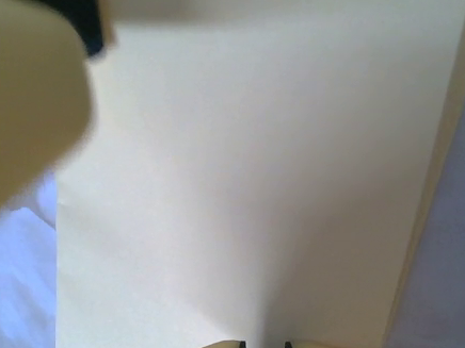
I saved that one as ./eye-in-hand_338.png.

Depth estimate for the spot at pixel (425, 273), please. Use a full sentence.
In this image, the depth of the spot at pixel (425, 273) is roughly 6.7 centimeters.

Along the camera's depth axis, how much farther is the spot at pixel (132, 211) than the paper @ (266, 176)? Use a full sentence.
Along the optical axis, the spot at pixel (132, 211) is offset behind the paper @ (266, 176) by 2.8 centimeters.

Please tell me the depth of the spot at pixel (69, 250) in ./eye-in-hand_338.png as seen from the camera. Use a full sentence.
Seen from the camera, the spot at pixel (69, 250) in ./eye-in-hand_338.png lies at a depth of 13.3 centimeters.

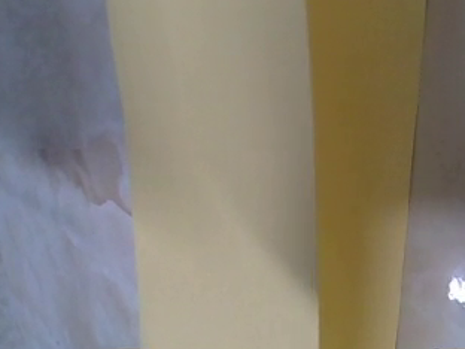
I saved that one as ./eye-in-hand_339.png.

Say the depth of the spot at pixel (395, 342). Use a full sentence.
Looking through the camera, the spot at pixel (395, 342) is about 11.6 centimeters away.

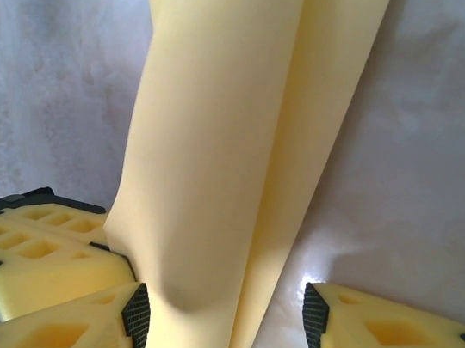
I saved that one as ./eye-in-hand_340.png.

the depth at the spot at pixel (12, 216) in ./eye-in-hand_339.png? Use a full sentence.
The distance between the camera and the spot at pixel (12, 216) in ./eye-in-hand_339.png comes out to 31.1 centimeters.

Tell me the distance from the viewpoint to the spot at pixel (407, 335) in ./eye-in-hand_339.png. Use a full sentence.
The distance from the camera to the spot at pixel (407, 335) in ./eye-in-hand_339.png is 11.2 centimeters.

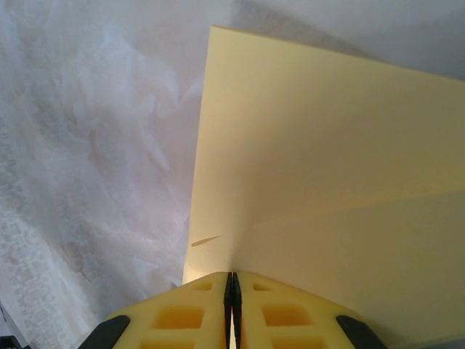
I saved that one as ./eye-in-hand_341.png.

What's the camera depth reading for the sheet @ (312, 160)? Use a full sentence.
The estimated depth of the sheet @ (312, 160) from the camera is 7.3 centimeters.

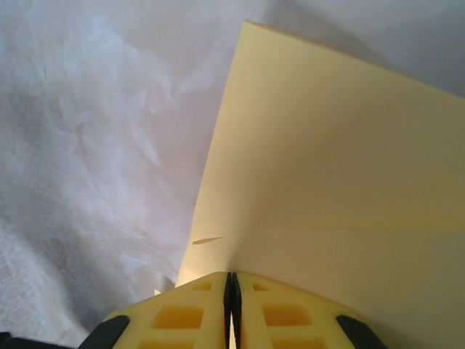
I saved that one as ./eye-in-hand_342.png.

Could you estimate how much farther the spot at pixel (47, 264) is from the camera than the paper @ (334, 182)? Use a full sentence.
Along the optical axis, the spot at pixel (47, 264) is offset behind the paper @ (334, 182) by 14.8 centimeters.

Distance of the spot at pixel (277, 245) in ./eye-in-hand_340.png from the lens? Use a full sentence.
In camera coordinates, the spot at pixel (277, 245) in ./eye-in-hand_340.png has a depth of 10.0 centimeters.

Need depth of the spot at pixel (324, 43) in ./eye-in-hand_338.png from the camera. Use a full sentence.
As far as I can tell, the spot at pixel (324, 43) in ./eye-in-hand_338.png is 6.9 centimeters from the camera.

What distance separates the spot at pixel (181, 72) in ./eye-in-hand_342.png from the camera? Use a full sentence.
From where the picture was taken, the spot at pixel (181, 72) in ./eye-in-hand_342.png is about 8.4 centimeters away.

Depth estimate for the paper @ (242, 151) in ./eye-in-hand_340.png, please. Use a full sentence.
In camera coordinates, the paper @ (242, 151) in ./eye-in-hand_340.png has a depth of 9.4 centimeters.

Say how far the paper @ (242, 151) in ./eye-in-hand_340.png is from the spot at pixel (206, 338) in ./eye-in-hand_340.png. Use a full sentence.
The estimated distance from the spot at pixel (206, 338) in ./eye-in-hand_340.png to the paper @ (242, 151) in ./eye-in-hand_340.png is 6.2 centimeters.

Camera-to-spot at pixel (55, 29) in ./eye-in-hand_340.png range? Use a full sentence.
The spot at pixel (55, 29) in ./eye-in-hand_340.png sits 18.8 centimeters from the camera.

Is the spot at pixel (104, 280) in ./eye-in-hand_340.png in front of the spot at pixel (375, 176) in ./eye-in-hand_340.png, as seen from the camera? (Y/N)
N

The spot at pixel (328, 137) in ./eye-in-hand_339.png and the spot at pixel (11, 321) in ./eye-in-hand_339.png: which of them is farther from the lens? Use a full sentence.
Between the spot at pixel (328, 137) in ./eye-in-hand_339.png and the spot at pixel (11, 321) in ./eye-in-hand_339.png, the more distant from the lens is the spot at pixel (11, 321) in ./eye-in-hand_339.png.

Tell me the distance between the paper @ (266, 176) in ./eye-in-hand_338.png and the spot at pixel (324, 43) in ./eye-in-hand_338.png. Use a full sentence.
The paper @ (266, 176) in ./eye-in-hand_338.png and the spot at pixel (324, 43) in ./eye-in-hand_338.png are 2.7 centimeters apart.

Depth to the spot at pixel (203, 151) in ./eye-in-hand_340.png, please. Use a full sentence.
Along the camera's viewing axis, the spot at pixel (203, 151) in ./eye-in-hand_340.png is 9.7 centimeters out.

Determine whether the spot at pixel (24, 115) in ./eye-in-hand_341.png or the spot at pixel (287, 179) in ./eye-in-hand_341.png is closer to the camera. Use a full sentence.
Between the spot at pixel (24, 115) in ./eye-in-hand_341.png and the spot at pixel (287, 179) in ./eye-in-hand_341.png, the lens is nearest to the spot at pixel (287, 179) in ./eye-in-hand_341.png.

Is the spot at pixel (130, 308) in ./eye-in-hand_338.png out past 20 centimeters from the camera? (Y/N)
N

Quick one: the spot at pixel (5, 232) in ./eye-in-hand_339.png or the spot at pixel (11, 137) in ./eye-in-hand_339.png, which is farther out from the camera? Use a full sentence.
Comparing the spot at pixel (11, 137) in ./eye-in-hand_339.png with the spot at pixel (5, 232) in ./eye-in-hand_339.png, the object at greater depth is the spot at pixel (5, 232) in ./eye-in-hand_339.png.

